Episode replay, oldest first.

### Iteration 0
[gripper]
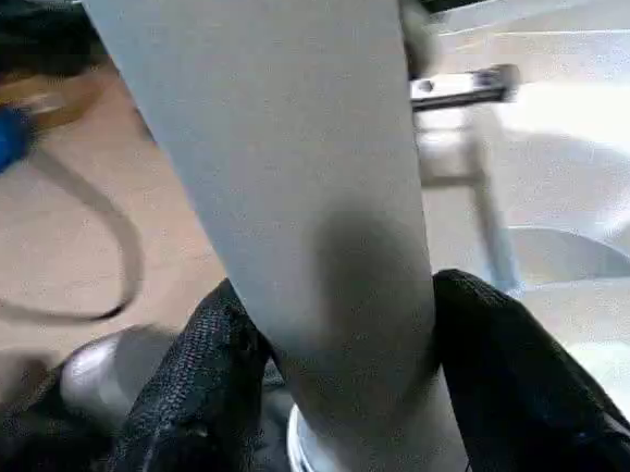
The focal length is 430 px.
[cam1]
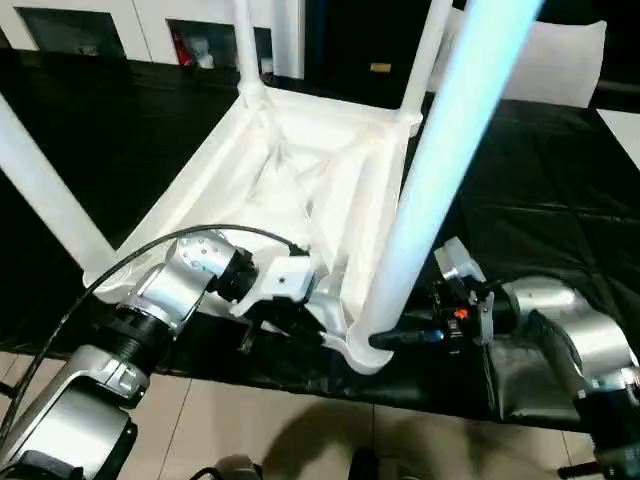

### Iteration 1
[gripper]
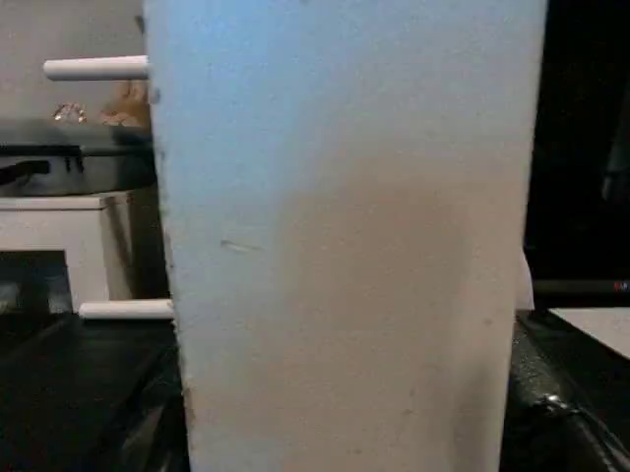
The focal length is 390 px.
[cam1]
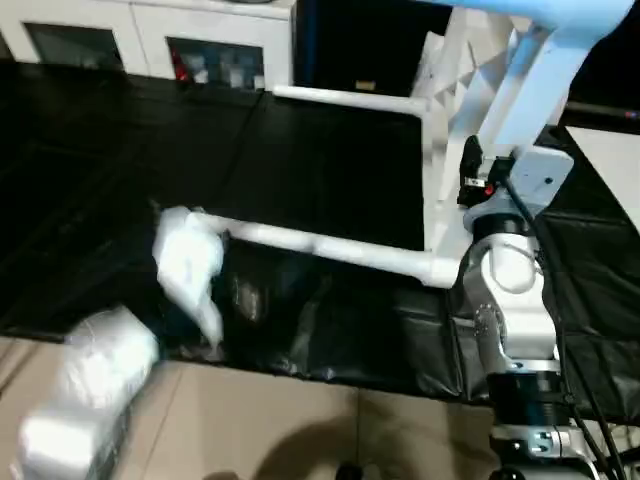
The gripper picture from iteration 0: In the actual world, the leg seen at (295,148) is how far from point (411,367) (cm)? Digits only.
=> 5.8
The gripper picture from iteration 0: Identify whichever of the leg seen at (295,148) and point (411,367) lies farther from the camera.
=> point (411,367)
